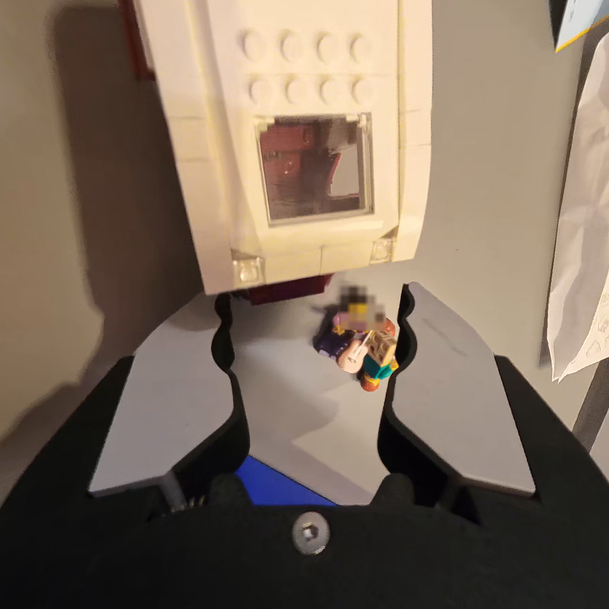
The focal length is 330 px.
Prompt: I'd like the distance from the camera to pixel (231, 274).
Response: 90 mm

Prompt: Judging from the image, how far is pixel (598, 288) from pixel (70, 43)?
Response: 310 mm

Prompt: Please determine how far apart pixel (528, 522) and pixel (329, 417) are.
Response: 169 mm

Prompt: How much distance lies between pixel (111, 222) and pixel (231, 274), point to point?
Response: 88 mm

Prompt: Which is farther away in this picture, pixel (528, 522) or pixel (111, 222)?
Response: pixel (111, 222)

